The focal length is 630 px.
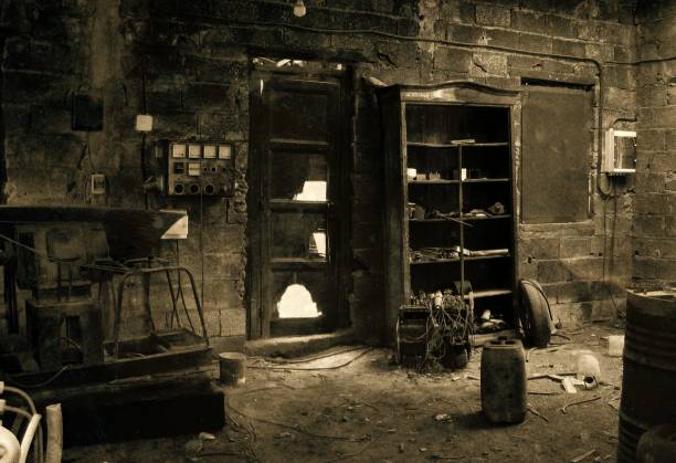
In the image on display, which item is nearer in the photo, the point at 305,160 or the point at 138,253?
the point at 138,253

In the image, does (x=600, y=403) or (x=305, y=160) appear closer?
(x=600, y=403)

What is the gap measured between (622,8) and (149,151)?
15.8 ft

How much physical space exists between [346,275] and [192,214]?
4.51 ft

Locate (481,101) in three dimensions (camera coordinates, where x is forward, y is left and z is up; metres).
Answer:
(5.14, -1.17, 1.06)

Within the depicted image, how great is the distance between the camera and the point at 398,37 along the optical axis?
17.3ft

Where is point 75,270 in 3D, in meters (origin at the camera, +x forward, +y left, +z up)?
(3.40, 1.42, -0.21)

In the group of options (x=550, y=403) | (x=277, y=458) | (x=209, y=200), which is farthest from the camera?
(x=209, y=200)

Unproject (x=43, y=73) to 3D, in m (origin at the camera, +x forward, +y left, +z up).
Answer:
(4.17, 1.95, 1.05)

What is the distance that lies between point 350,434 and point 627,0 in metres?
5.23

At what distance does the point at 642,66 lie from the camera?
6305 millimetres

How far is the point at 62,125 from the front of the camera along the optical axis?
4.24m

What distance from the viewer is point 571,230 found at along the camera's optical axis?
604cm

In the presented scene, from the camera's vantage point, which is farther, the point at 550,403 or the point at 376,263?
the point at 376,263

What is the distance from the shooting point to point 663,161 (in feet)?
20.3

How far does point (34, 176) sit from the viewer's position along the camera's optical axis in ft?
13.7

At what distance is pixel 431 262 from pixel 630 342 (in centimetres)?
229

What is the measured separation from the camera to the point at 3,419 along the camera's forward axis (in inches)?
125

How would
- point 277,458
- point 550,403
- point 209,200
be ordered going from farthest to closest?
point 209,200
point 550,403
point 277,458

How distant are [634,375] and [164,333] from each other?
2.66m

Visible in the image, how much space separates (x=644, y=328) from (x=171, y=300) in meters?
3.14

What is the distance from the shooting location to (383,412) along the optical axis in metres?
3.81

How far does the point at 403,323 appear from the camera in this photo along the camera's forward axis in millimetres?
4680
